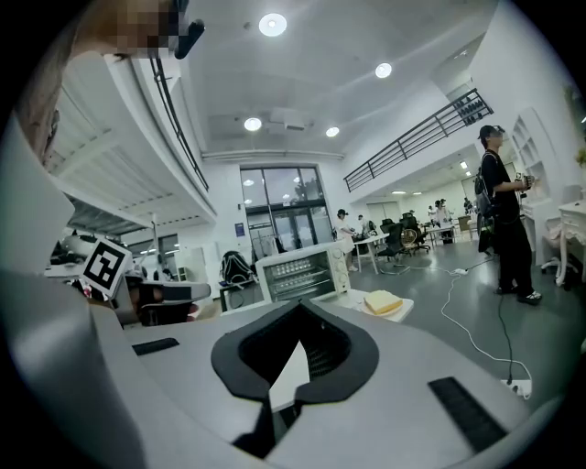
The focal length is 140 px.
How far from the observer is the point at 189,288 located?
16.0 cm

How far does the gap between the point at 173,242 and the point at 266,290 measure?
4823mm

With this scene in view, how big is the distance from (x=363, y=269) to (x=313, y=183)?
402.3cm

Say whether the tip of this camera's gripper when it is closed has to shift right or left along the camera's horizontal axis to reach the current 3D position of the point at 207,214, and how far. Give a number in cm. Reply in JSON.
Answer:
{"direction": "left", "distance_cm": 252.3}

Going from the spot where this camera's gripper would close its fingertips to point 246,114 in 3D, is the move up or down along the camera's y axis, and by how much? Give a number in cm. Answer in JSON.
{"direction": "up", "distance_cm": 361.1}

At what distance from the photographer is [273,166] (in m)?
5.097

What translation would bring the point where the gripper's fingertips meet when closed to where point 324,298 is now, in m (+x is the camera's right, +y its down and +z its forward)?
(0.120, 0.248, 0.517)

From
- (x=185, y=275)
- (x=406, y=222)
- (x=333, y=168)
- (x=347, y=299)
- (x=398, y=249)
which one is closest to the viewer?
(x=347, y=299)

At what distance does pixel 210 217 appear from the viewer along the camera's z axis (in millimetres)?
3567

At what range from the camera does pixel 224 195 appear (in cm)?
419.1

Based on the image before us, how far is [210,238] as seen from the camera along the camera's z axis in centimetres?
386.2

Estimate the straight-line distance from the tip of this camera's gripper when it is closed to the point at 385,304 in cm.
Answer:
44.5

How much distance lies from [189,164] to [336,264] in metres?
2.760

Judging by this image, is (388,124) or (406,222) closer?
(406,222)

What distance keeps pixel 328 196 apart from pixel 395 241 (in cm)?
345.5

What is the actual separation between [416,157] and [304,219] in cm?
423.2

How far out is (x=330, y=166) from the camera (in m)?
5.638

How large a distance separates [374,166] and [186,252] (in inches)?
261.52

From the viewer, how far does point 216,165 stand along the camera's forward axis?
4.168 meters

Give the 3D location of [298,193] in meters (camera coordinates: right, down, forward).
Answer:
(-0.110, -1.645, 5.361)

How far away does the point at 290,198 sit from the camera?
17.111 ft

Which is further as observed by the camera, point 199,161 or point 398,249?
point 199,161

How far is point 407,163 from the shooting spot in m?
3.237

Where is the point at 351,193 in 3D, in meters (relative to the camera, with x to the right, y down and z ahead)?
(2.081, -1.717, 5.426)

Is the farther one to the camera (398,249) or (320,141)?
(320,141)

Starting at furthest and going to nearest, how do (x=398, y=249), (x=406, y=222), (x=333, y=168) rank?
1. (x=333, y=168)
2. (x=406, y=222)
3. (x=398, y=249)

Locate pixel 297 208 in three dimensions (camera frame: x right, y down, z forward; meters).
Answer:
(-0.141, -1.025, 5.231)
